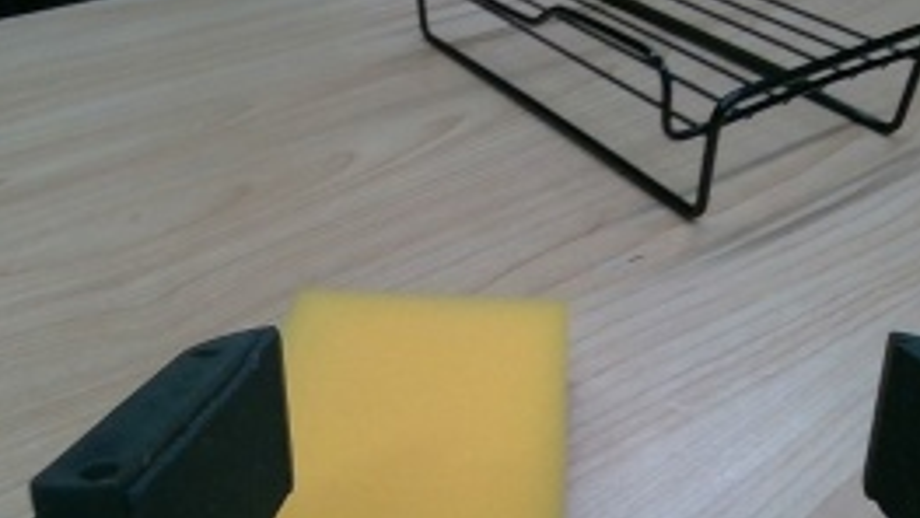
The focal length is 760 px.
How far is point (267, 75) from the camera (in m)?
0.351
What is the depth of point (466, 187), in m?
0.279
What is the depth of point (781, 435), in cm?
19.4
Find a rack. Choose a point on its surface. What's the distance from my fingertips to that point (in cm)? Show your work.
Where the fingertips would meet: pixel (572, 380), depth ~ 11.4 cm
Rack: pixel (701, 47), depth ~ 36.6 cm
Ahead = object depth - fingertip depth = 36.6 - 11.4 = 25.2 cm
Right of the fingertips ~ 8.4 cm
Down from the fingertips ~ -14.4 cm
Straight-line distance = sqrt(ahead**2 + right**2 + down**2) = sqrt(25.2**2 + 8.4**2 + (-14.4)**2) = 30.2 cm
